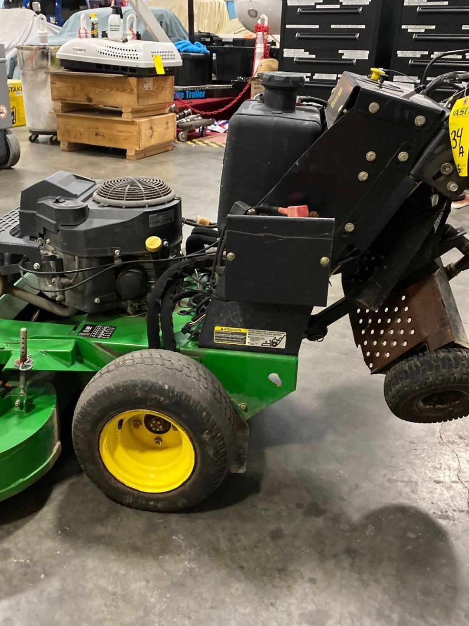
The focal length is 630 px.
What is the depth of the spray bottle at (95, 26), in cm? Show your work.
Opposite edges: (92, 12), (95, 38)
Real span ≈ 30.7 cm
Apparent span = sqrt((95 - 92)^2 + (38 - 12)^2) = 26 px
Depth = focal length * real span / apparent span = 630 * 30.7 / 26 = 743.9 cm
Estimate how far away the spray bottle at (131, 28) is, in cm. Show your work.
Opposite edges: (130, 13), (131, 40)
Real span ≈ 30.1 cm
Apparent span = sqrt((131 - 130)^2 + (40 - 13)^2) = 27 px
Depth = focal length * real span / apparent span = 630 * 30.1 / 27 = 702.3 cm
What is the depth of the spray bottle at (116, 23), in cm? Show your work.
Opposite edges: (115, 6), (115, 41)
Real span ≈ 36.8 cm
Apparent span = 41 - 6 = 35 px
Depth = focal length * real span / apparent span = 630 * 36.8 / 35 = 662.4 cm
